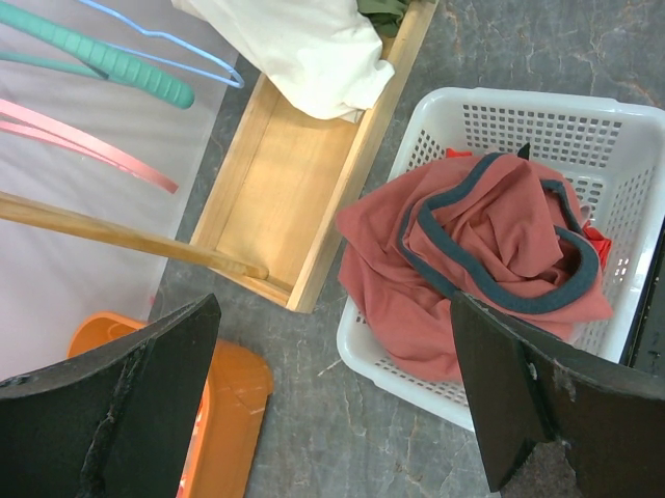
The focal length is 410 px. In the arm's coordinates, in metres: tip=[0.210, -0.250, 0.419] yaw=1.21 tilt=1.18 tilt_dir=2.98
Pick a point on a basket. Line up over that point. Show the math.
Basket: pixel (604, 142)
Spot straight below the gripper: (484, 337)
Offset right in the image ≈ 0.150 m
Offset up in the image ≈ 0.199 m
Image right, in the arm's axes = (cos(yaw), sin(yaw)) = (cos(1.21), sin(1.21)) = (0.353, 0.936)
Image up, in the arm's axes = (-sin(yaw), cos(yaw)) = (-0.936, 0.353)
Move = offset right × image right + offset up × image up = 0.150 × (0.353, 0.936) + 0.199 × (-0.936, 0.353) = (-0.133, 0.211) m
Target = tip + move = (0.210, -0.250) + (-0.133, 0.211) = (0.077, -0.039) m
Distance to move = √((-0.133)² + 0.211²) = 0.249 m
Lined up before the move (within 0.02 m)? 0.249 ≥ 0.02, so no
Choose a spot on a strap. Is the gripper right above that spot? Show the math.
Strap: pixel (580, 282)
Spot straight below the gripper: (484, 337)
Offset right in the image ≈ 0.100 m
Offset up in the image ≈ 0.038 m
Image right, in the arm's axes = (cos(yaw), sin(yaw)) = (cos(1.21), sin(1.21)) = (0.353, 0.936)
Image up, in the arm's axes = (-sin(yaw), cos(yaw)) = (-0.936, 0.353)
Move = offset right × image right + offset up × image up = 0.100 × (0.353, 0.936) + 0.038 × (-0.936, 0.353) = (0.000, 0.107) m
Target = tip + move = (0.210, -0.250) + (0.000, 0.107) = (0.210, -0.143) m
Distance to move = √(0.000² + 0.107²) = 0.107 m
Lined up (within 0.02 m)? 0.107 ≥ 0.02, so no
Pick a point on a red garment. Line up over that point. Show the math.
Red garment: pixel (504, 218)
Spot straight below the gripper: (484, 337)
Offset right in the image ≈ 0.047 m
Offset up in the image ≈ 0.100 m
Image right, in the arm's axes = (cos(yaw), sin(yaw)) = (cos(1.21), sin(1.21)) = (0.353, 0.936)
Image up, in the arm's axes = (-sin(yaw), cos(yaw)) = (-0.936, 0.353)
Move = offset right × image right + offset up × image up = 0.047 × (0.353, 0.936) + 0.100 × (-0.936, 0.353) = (-0.077, 0.079) m
Target = tip + move = (0.210, -0.250) + (-0.077, 0.079) = (0.133, -0.171) m
Distance to move = √((-0.077)² + 0.079²) = 0.110 m
Lined up before the move (within 0.02 m)? 0.110 ≥ 0.02, so no
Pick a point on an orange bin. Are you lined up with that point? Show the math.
Orange bin: pixel (239, 383)
Spot straight below the gripper: (484, 337)
Offset right in the image ≈ -0.297 m
Offset up in the image ≈ -0.055 m
Image right, in the arm's axes = (cos(yaw), sin(yaw)) = (cos(1.21), sin(1.21)) = (0.353, 0.936)
Image up, in the arm's axes = (-sin(yaw), cos(yaw)) = (-0.936, 0.353)
Move = offset right × image right + offset up × image up = -0.297 × (0.353, 0.936) + (-0.055) × (-0.936, 0.353) = (-0.053, -0.297) m
Target = tip + move = (0.210, -0.250) + (-0.053, -0.297) = (0.157, -0.547) m
Distance to move = √((-0.053)² + (-0.297)²) = 0.302 m
Lined up (within 0.02 m)? 0.302 ≥ 0.02, so no
